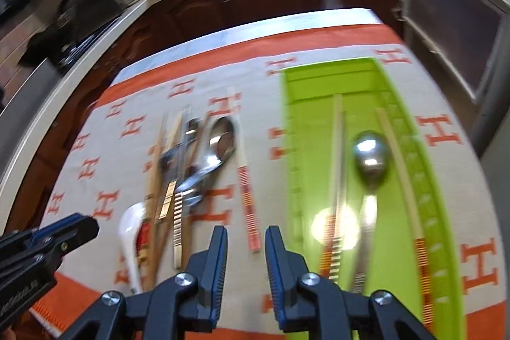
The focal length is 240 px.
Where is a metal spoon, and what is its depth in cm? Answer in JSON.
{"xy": [221, 145], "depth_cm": 27.7}
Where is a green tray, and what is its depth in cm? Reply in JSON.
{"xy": [362, 80], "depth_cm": 25.2}
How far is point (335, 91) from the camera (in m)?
0.27
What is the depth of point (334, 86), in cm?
26.4
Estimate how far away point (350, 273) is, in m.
0.17
